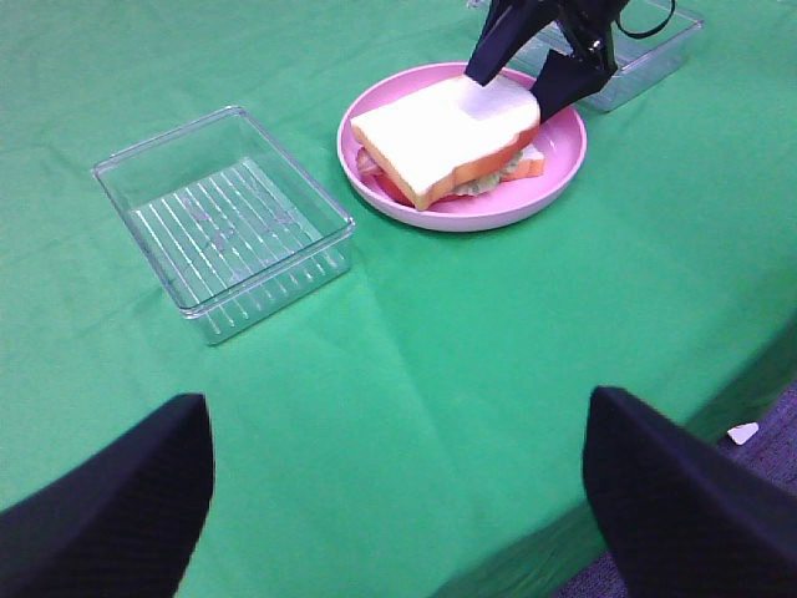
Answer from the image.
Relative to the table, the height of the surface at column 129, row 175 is 2.7 cm.
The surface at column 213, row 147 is 2.1 cm above the table.
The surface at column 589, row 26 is 10.6 cm above the table.
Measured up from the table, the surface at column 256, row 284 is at 4.3 cm.
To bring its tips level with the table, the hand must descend 24.5 cm.
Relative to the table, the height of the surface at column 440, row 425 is 0.0 cm.
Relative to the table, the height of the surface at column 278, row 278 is 3.2 cm.
